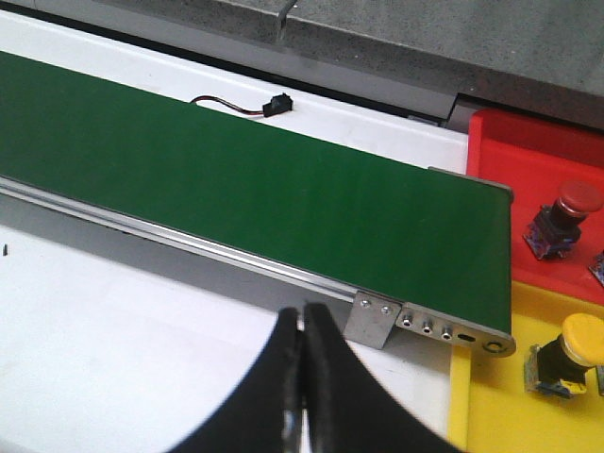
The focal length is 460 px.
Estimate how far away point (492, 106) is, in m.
0.57
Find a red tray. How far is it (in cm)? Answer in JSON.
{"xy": [529, 155], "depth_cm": 56.5}
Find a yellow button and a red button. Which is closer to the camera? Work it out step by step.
Yellow button: at (581, 327), depth ≈ 32.6 cm
Red button: at (579, 195), depth ≈ 41.1 cm
Comparison: 32.6 < 41.1
Answer: yellow button
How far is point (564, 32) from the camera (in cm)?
58.9
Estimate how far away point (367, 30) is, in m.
0.54
